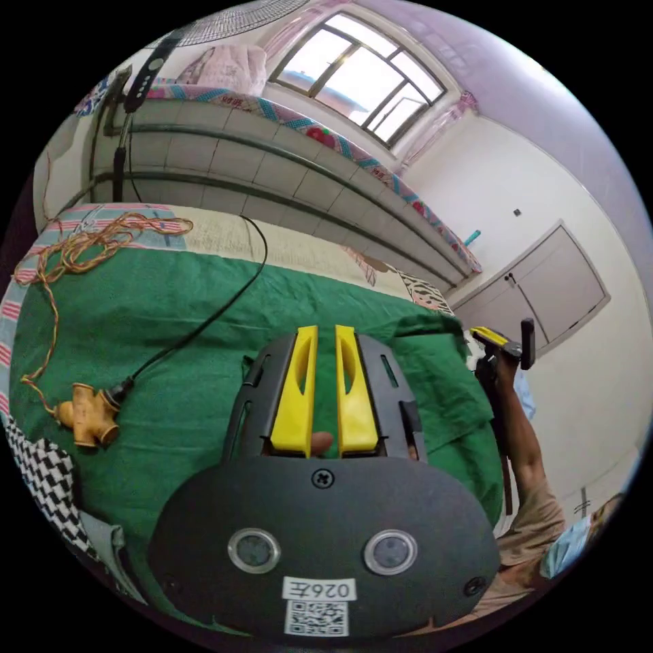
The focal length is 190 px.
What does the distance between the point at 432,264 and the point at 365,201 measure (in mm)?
1211

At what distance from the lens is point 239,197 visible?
31.12 inches

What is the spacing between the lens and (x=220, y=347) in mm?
291

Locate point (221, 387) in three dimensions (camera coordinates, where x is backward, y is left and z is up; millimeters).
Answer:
(-260, 166, -84)

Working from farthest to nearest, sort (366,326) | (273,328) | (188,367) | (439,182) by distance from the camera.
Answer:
1. (439,182)
2. (366,326)
3. (273,328)
4. (188,367)

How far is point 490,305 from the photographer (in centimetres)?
204.0

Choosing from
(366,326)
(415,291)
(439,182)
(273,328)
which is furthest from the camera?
(439,182)

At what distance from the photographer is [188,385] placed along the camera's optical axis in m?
0.233

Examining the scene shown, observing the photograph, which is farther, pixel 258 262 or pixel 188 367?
pixel 258 262

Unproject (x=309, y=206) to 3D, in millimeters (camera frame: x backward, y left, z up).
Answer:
(-972, 119, 734)

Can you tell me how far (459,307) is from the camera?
7.857ft

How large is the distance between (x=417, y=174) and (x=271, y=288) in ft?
12.829

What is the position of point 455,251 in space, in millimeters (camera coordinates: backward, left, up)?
(-1697, -1362, 877)

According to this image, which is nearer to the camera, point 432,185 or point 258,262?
point 258,262

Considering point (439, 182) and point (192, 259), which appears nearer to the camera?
point (192, 259)

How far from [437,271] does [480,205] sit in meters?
1.509

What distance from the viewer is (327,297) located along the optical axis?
1.512ft

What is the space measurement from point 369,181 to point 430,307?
81.0 centimetres

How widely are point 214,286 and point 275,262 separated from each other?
197 mm

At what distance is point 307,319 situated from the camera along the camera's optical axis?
41.1cm

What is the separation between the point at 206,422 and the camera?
22.1 cm

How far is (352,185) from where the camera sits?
0.903 metres

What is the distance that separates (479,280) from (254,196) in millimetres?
2836
